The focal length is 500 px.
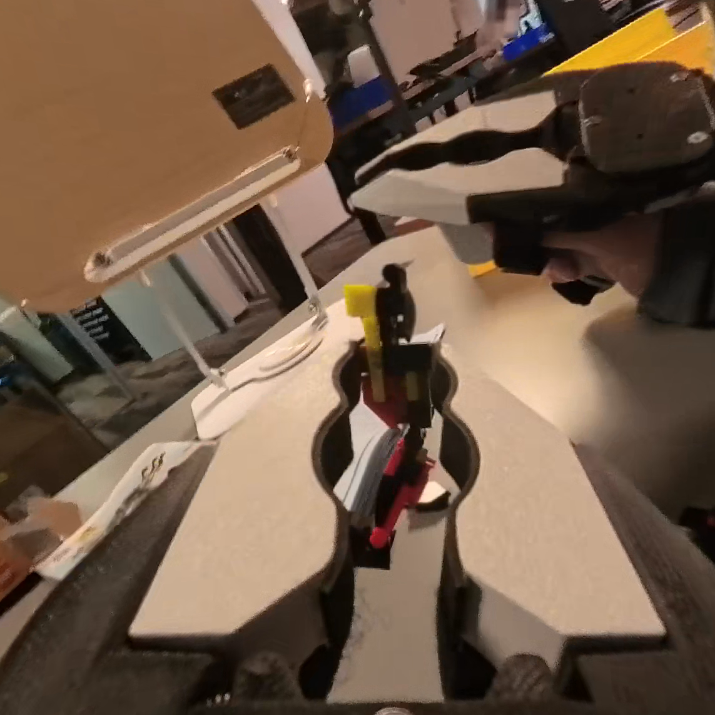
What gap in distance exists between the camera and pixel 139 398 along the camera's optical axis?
3.96m

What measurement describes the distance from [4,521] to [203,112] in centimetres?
42.5

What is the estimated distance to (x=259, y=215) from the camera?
3040mm

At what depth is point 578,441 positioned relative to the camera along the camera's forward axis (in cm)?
22.2

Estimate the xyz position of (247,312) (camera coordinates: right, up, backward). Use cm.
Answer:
(-92.9, 36.4, -458.9)

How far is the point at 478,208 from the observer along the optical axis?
0.735 ft

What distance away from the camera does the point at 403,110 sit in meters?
0.93

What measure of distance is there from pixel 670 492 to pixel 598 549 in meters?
0.13

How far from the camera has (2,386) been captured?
5.11 meters

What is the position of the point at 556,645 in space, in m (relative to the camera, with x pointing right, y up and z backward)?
(0.025, -0.036, -0.058)

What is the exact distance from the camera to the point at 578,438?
0.731ft

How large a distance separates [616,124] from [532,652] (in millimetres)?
222

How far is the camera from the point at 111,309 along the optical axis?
189.52 inches

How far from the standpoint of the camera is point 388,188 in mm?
248

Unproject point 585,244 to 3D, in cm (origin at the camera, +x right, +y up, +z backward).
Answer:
(10.9, 5.2, -23.5)
